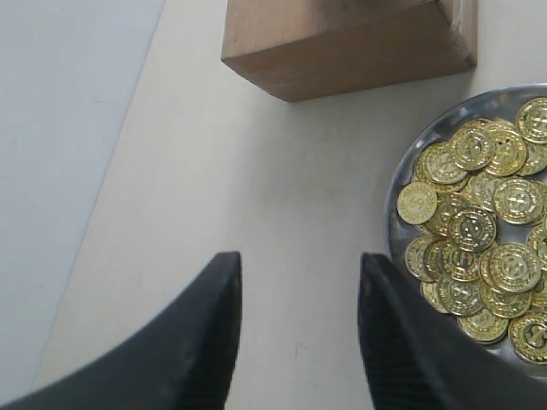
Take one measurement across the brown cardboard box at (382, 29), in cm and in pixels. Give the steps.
Actual size ≈ 21.0 cm
Endpoints: (225, 29), (475, 29)
Apparent size = 475 − 225 = 250 px
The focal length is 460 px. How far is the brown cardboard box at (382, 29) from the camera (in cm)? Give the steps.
Depth = focal length × actual size ÷ apparent size = 460 × 21.0 ÷ 250 = 38.6 cm
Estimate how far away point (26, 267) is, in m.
0.600
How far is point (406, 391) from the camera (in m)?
0.077
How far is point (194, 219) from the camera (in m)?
0.533
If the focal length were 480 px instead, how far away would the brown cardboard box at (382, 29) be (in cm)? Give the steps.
Depth = focal length × actual size ÷ apparent size = 480 × 21.0 ÷ 250 = 40.3 cm
